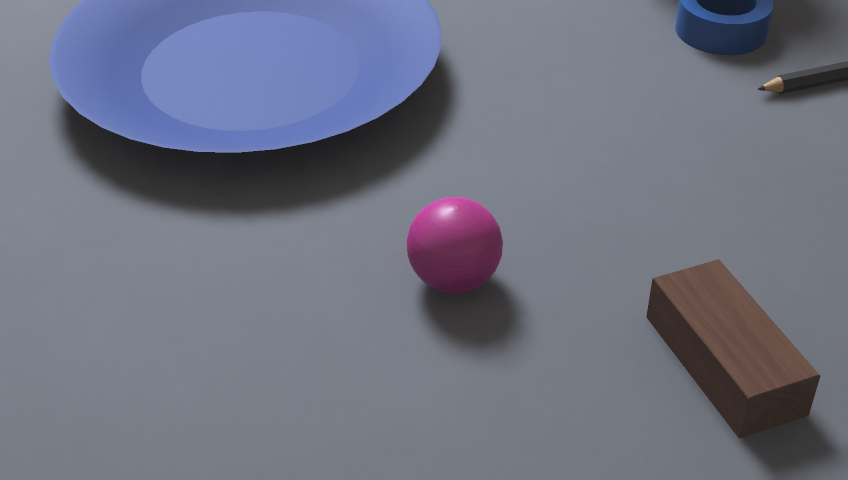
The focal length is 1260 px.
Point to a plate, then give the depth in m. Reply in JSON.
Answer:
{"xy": [241, 67], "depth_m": 0.654}

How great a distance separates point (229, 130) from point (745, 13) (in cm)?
29.0

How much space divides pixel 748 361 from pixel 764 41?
26.6cm

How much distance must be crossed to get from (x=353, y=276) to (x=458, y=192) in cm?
7.3

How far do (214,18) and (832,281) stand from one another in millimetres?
356

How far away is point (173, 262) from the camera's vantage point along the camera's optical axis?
1.788ft

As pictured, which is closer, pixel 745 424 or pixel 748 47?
pixel 745 424

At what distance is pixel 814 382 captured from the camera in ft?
1.524

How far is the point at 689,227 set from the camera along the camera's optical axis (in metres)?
0.562

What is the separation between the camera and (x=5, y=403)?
1.586ft

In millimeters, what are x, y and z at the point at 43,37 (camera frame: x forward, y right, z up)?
(684, -206, 110)

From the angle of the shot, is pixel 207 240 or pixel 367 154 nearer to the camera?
pixel 207 240

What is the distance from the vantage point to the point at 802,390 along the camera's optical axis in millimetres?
465

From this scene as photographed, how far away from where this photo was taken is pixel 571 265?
54.3 centimetres

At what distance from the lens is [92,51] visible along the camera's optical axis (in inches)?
25.43

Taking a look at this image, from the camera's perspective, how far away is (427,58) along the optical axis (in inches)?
24.72

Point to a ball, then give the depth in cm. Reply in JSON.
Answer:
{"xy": [454, 245], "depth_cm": 50.3}

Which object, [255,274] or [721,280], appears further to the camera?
[255,274]

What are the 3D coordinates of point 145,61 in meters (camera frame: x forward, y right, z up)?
(0.658, -0.145, 0.093)
